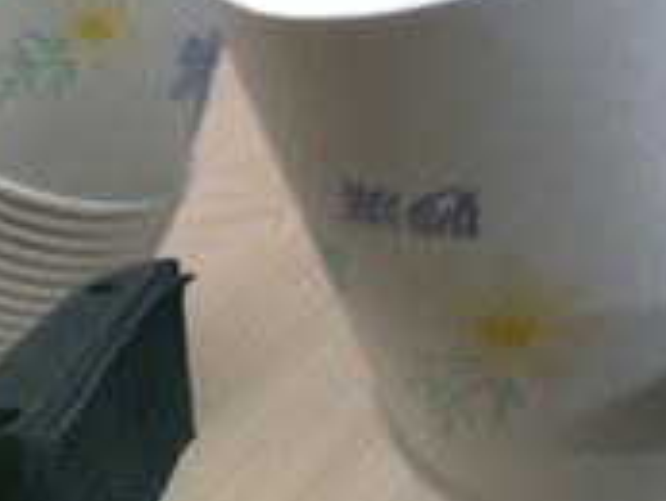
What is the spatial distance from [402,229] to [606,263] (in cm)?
2.3

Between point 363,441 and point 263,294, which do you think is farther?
point 263,294

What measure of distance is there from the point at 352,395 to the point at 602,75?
11.27 inches

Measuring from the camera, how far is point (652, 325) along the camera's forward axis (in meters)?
0.096

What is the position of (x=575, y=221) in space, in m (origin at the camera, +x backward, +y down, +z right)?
(-0.087, -0.003, 0.026)

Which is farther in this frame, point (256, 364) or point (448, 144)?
point (256, 364)

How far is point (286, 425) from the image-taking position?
323 millimetres

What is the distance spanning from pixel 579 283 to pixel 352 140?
30 mm

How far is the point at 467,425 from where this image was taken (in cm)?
11.6

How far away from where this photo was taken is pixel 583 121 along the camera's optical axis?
81 mm

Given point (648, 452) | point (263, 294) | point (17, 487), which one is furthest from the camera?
point (263, 294)

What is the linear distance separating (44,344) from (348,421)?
0.269 meters

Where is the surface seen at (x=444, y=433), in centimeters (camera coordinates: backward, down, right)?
(-12.0, 2.6, 1.6)

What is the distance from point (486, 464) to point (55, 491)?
0.225 ft

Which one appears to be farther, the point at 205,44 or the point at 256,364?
the point at 256,364

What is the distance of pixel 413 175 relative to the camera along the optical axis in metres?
0.087

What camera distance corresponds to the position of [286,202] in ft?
1.485

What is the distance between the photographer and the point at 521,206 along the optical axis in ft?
0.285

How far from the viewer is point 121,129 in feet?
0.648

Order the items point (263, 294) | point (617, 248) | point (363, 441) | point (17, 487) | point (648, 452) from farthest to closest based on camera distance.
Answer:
point (263, 294), point (363, 441), point (648, 452), point (617, 248), point (17, 487)

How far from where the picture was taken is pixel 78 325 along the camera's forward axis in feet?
0.275

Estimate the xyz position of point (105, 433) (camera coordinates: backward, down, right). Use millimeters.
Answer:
(-78, 17, -21)

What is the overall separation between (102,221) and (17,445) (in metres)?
0.149
